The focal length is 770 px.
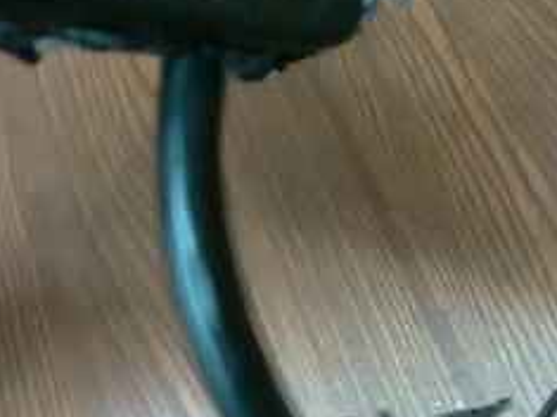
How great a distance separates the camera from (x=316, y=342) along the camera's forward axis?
0.39 meters

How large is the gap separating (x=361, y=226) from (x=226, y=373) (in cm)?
33.5

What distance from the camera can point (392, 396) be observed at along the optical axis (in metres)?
0.37

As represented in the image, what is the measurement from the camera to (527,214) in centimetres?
35.0

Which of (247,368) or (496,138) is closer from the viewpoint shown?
(247,368)

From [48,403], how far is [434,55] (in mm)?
291

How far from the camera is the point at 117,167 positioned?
48.9 cm

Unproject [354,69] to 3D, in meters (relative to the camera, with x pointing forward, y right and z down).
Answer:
(0.418, 0.042, -0.076)

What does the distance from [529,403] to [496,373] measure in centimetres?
2.0

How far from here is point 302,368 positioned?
0.39 metres

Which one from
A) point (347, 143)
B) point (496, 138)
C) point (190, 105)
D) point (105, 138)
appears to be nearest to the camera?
point (190, 105)

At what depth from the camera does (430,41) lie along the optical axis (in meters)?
0.40

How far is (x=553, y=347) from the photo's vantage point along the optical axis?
330 mm

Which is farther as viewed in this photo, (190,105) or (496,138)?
(496,138)

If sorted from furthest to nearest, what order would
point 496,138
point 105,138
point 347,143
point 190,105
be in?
point 105,138 → point 347,143 → point 496,138 → point 190,105

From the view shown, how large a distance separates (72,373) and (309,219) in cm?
16.6

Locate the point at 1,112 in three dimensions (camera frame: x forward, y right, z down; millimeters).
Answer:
(552, -176, -64)

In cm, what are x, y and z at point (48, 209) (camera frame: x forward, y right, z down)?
(50.9, -13.5, 0.0)

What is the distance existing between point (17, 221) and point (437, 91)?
28.0 centimetres

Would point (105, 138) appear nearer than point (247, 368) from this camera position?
No

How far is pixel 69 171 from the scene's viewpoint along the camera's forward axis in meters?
0.51

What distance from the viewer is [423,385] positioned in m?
0.36

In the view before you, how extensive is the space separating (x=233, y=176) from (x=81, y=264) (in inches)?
4.30
